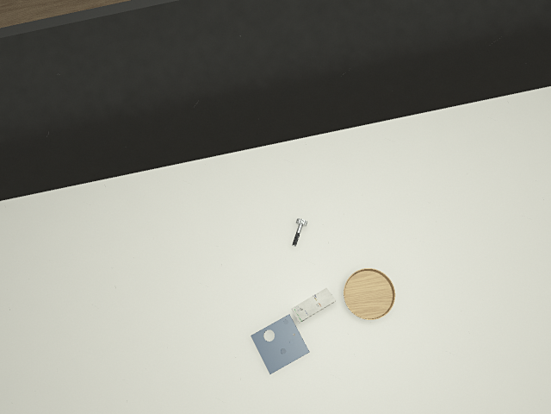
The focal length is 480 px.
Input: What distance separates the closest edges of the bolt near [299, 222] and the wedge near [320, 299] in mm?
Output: Approx. 105 mm.
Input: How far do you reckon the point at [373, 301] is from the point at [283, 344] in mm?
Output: Approx. 201 mm.
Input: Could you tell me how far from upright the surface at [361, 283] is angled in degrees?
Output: Approx. 90 degrees.
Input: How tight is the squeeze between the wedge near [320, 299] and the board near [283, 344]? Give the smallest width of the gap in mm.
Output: Approx. 8 mm.
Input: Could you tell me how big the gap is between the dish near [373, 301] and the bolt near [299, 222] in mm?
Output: Approx. 126 mm.
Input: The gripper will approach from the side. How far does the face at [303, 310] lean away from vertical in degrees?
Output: Approx. 40 degrees.
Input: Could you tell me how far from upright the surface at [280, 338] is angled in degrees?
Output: Approx. 90 degrees.
